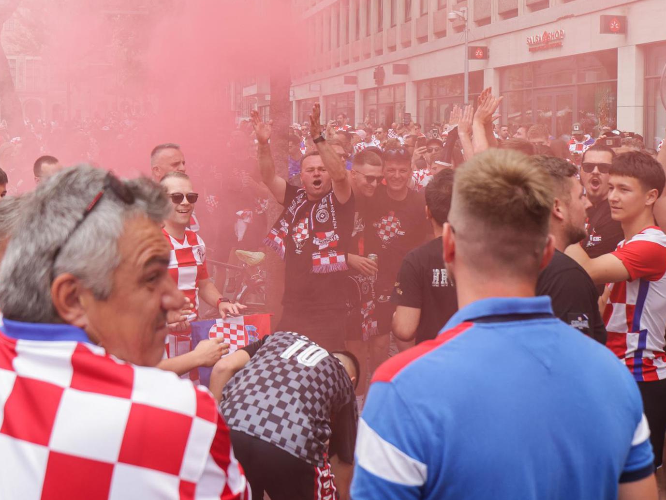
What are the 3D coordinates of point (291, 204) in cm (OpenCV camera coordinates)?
(-30, -33, 530)

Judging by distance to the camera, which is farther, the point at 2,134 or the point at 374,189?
the point at 2,134

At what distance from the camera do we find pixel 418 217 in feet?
19.4

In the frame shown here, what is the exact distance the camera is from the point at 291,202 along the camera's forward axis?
5306mm

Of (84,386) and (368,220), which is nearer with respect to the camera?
(84,386)

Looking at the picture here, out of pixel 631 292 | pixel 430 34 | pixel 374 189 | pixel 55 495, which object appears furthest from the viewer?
pixel 430 34

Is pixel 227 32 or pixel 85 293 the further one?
pixel 227 32

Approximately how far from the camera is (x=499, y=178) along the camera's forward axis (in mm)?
1560

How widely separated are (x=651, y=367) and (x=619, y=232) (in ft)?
3.46

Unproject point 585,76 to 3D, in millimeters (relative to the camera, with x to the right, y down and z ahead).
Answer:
(6643, -4571, 19319)

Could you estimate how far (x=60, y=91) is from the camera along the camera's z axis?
1453 centimetres

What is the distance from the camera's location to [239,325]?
3.96m

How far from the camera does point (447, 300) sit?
11.8ft

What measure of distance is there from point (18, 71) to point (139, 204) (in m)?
19.8

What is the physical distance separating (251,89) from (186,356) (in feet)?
30.6

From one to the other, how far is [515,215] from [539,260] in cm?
12

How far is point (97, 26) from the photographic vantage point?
12.4m

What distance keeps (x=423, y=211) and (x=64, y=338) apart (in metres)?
4.83

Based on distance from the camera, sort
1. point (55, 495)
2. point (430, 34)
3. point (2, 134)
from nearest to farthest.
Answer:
point (55, 495), point (2, 134), point (430, 34)

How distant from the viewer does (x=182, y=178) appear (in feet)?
14.2

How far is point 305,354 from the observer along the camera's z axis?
9.59 ft

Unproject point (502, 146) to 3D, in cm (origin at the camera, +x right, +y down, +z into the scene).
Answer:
(123, -75, 533)

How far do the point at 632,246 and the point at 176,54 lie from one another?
401 inches
